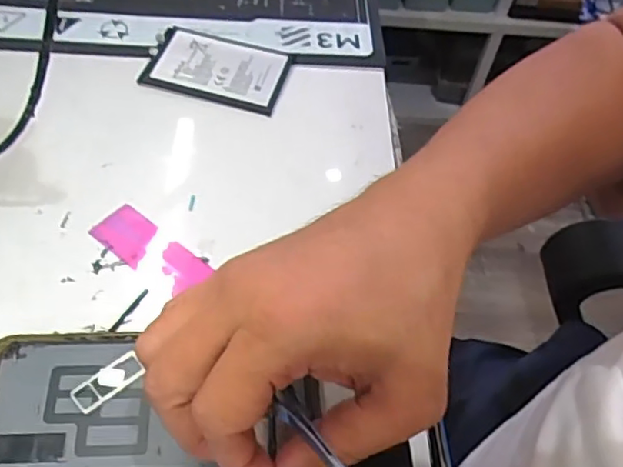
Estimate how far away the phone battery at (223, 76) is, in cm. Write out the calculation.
Edge pixels: (152, 57), (281, 90)
Actual size ≈ 10.2 cm
Size in the image = √((281 - 152)² + (90 - 57)²) = 133 px
Focal length ≈ 620 px
Distance = focal length × actual size / size in the image = 620 × 10.2 / 133 = 47.5 cm
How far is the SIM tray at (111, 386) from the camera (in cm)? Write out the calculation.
Edge pixels: (74, 406), (138, 361)
Actual size ≈ 4.0 cm
Size in the image = √((138 - 74)² + (406 - 361)²) = 78 px
Distance = focal length × actual size / size in the image = 620 × 4.0 / 78 = 31.8 cm
